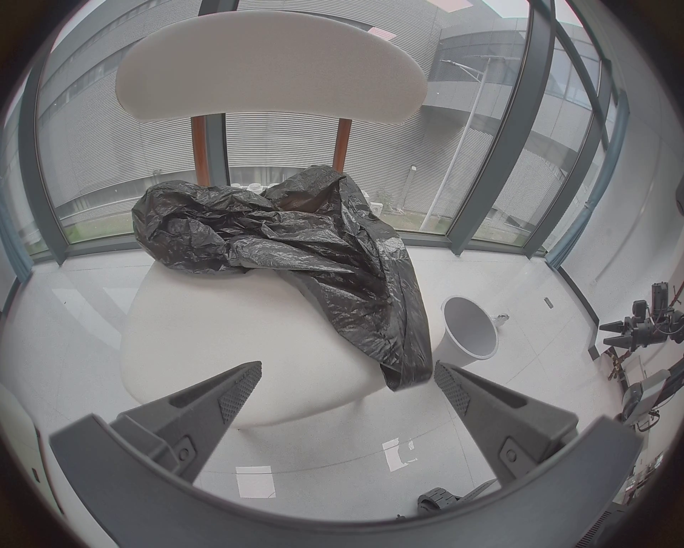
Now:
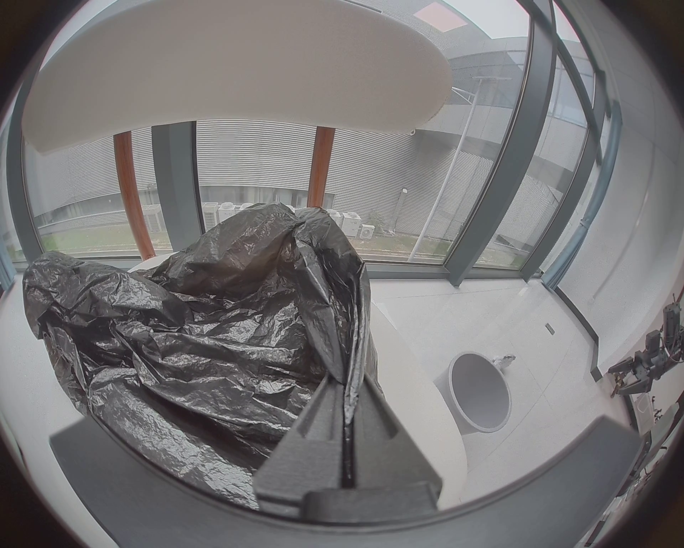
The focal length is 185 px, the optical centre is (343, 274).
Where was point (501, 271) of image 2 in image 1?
[503, 246]
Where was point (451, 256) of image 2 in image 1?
[453, 227]
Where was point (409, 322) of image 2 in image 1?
hidden
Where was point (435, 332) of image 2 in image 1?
[437, 293]
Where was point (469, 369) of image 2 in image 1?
[463, 314]
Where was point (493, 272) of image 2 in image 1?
[494, 245]
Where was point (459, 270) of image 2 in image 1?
[460, 239]
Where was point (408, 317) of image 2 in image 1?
hidden
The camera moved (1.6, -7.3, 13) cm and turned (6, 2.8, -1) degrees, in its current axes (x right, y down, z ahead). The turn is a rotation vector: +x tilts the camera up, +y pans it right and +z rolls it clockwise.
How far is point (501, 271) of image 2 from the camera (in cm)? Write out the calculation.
In image 1: (503, 246)
Lens distortion: too large to triangulate
Depth ~ 148.0 cm
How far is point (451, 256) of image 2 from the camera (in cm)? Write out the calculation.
In image 1: (453, 227)
Lens distortion: too large to triangulate
Depth ~ 108.6 cm
